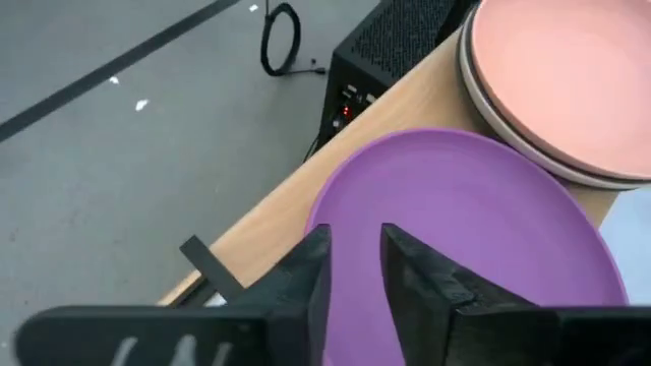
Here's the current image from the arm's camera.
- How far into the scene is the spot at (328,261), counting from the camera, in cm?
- approx. 8 cm
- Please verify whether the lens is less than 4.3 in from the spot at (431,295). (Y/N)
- Y
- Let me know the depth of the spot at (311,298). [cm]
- approx. 6 cm
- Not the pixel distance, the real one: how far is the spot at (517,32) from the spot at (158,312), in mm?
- approx. 346 mm
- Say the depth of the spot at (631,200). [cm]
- approx. 41 cm
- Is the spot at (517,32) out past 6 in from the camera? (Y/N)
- Y
